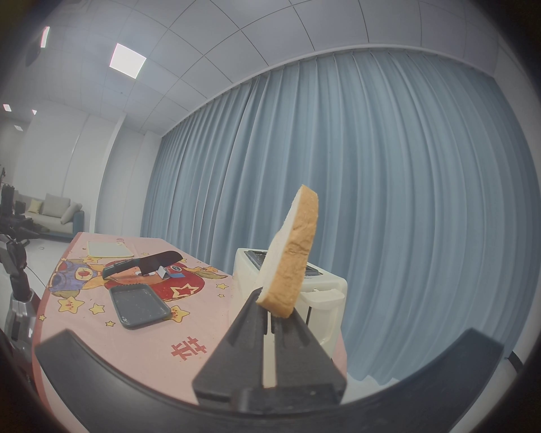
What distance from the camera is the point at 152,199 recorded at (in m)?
2.570

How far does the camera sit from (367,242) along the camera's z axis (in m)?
0.710

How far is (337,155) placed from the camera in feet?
2.725

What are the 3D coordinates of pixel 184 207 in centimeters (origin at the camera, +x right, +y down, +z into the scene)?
(-110.0, -11.1, 171.5)

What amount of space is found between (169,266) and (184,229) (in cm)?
136.1

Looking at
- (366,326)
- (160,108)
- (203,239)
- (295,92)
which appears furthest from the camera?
(160,108)

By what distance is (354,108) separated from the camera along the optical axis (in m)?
0.772

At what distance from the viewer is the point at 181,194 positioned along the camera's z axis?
1826 mm

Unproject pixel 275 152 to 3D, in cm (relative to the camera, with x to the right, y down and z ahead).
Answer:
(3.7, -50.6, 109.7)

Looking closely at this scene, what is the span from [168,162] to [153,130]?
5.112ft

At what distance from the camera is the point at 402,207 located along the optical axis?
61.1 centimetres

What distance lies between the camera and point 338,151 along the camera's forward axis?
2.728ft

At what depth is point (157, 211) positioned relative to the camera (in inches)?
90.99

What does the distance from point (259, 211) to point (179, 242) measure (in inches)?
51.23

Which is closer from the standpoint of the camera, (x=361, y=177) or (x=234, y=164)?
(x=361, y=177)

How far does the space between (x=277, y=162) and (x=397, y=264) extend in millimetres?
1028

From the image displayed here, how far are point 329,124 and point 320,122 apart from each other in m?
0.066

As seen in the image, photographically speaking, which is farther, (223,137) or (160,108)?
(160,108)

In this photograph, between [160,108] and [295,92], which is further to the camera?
[160,108]

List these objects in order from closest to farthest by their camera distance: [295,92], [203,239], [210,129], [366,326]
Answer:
[366,326]
[295,92]
[203,239]
[210,129]

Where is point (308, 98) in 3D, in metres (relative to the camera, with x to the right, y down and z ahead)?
(0.319, -1.001, 1.019)

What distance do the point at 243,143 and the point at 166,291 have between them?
1.333 meters

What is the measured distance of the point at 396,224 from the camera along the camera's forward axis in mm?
631
